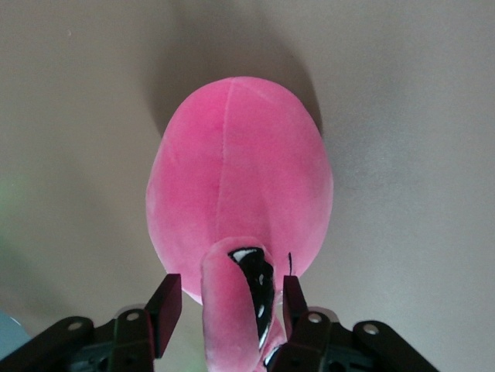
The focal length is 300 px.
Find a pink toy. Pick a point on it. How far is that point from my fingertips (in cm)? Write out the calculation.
Where the fingertips would meet: pixel (231, 302), depth ≈ 16.4 cm
Pink toy: pixel (240, 191), depth ≈ 15.4 cm
Forward = object depth − fingertip depth = 15.4 − 16.4 = -1.0 cm
Right of the fingertips ≈ 0.5 cm
Down from the fingertips ≈ -6.1 cm
Total distance = √(forward² + right² + down²) = √((-1.0)² + 0.5² + (-6.1)²) = 6.2 cm
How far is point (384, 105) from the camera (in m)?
0.23
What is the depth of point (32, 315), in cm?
66.9
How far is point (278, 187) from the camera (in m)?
0.16
